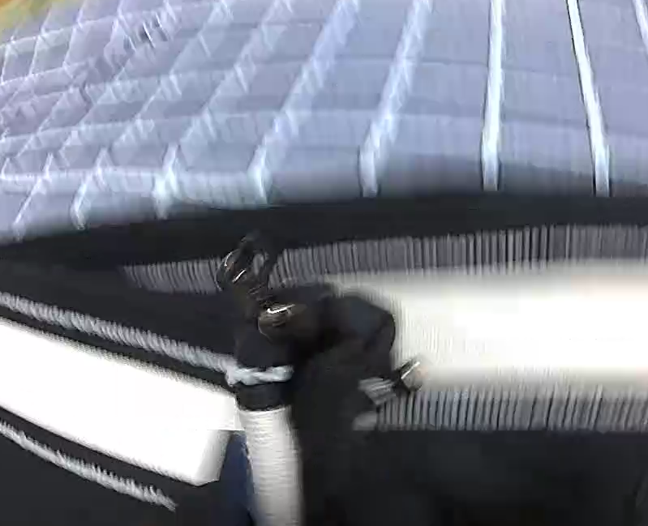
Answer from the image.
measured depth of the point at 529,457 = 108 millimeters
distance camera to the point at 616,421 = 105 millimeters
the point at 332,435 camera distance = 106 millimeters
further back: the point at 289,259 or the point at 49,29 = the point at 49,29
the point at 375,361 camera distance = 118 millimeters
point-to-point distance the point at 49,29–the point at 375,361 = 396 millimeters
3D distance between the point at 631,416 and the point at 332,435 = 76 millimeters
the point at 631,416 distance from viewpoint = 104 millimeters
